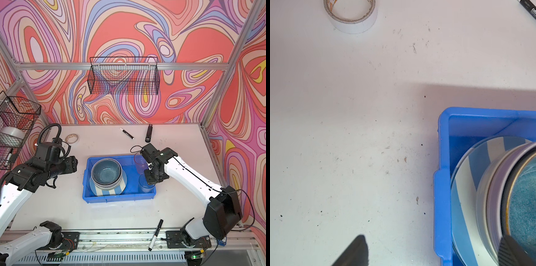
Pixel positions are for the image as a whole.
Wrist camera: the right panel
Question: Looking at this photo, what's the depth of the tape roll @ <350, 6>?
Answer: Close to 42.0 cm.

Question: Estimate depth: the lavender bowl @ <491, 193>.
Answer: Somewhere near 20.2 cm.

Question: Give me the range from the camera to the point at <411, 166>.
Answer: The point at <411, 166> sits about 34.7 cm away.

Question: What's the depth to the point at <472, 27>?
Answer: Roughly 41.0 cm from the viewpoint.

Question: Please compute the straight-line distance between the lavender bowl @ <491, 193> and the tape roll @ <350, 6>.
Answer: Straight line: 40.6 cm.

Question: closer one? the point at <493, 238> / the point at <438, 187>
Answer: The point at <493, 238> sits closer.

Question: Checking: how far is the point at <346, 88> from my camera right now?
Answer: That's 38.0 cm.

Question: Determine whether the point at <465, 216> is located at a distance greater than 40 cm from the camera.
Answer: no

